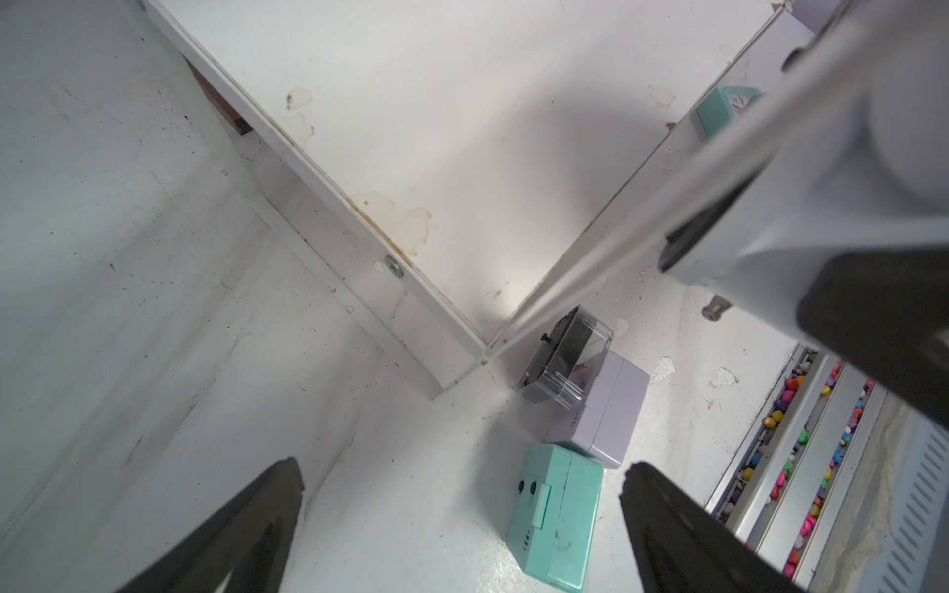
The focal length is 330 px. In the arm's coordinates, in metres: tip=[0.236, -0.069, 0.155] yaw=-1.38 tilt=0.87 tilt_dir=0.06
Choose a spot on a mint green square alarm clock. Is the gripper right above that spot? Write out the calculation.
Mint green square alarm clock: pixel (558, 488)
Spot straight below the gripper: (435, 458)
Gap right in the image ≈ 0.063 m
Gap up in the image ≈ -0.012 m
Image right, in the arm's axes = (cos(yaw), sin(yaw)) = (cos(-1.38), sin(-1.38)) = (0.190, -0.982)
Image up, in the arm's axes = (-sin(yaw), cos(yaw)) = (0.982, 0.190)
Move = gap right × image right + gap up × image up = 0.063 × (0.190, -0.982) + (-0.012) × (0.982, 0.190) = (0.000, -0.064) m
Target = tip + move = (0.236, -0.069) + (0.000, -0.064) = (0.236, -0.133) m
Length of the move = √(0.000² + (-0.064)²) = 0.064 m
Lined up (within 0.02 m)? 0.064 ≥ 0.02, so no
